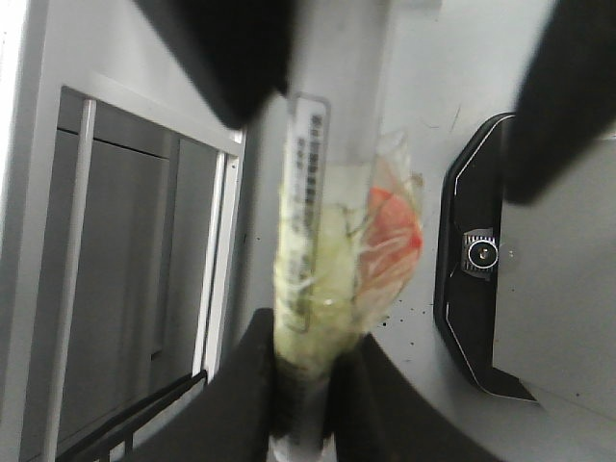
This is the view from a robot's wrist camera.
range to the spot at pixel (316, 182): 7.5 centimetres.
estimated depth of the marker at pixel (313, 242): 7.8 centimetres.
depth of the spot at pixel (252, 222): 107.1 centimetres.
